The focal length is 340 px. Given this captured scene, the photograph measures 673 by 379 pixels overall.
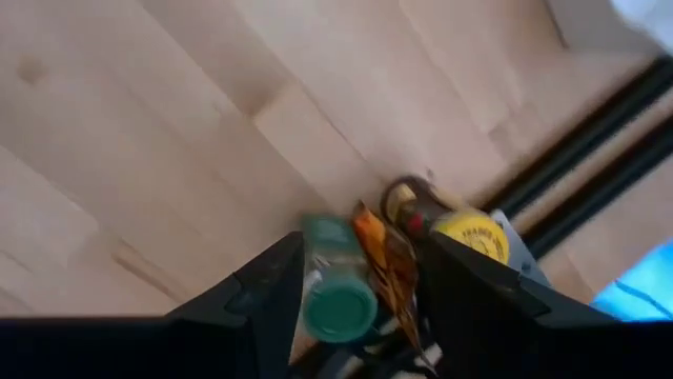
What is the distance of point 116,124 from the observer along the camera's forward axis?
10.00 inches

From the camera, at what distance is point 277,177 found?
0.919 ft

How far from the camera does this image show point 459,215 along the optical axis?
200 millimetres

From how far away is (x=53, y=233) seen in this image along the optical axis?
27.0 centimetres

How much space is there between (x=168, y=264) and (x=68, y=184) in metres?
0.097

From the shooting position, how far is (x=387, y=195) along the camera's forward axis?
0.948 feet

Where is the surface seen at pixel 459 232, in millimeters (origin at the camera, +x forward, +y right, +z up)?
(194, 70, -23)

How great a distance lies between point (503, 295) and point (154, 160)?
0.871ft

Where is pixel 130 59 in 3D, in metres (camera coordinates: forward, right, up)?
(0.244, -0.147, 0.094)

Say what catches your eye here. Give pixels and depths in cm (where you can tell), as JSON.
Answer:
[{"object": "yellow-lidded jar", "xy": [469, 237]}, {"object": "green-lidded jar", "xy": [339, 305], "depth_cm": 20.0}, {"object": "brown-orange packet", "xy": [388, 262], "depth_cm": 22.5}]

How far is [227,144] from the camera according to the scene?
26.8 cm

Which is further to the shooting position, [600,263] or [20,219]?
[600,263]

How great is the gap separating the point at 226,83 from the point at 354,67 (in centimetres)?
9.8

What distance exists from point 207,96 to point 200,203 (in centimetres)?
8.5

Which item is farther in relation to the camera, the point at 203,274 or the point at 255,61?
the point at 203,274

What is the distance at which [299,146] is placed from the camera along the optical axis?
276mm

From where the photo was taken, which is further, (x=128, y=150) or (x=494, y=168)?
(x=494, y=168)

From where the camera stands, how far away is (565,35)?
0.277m
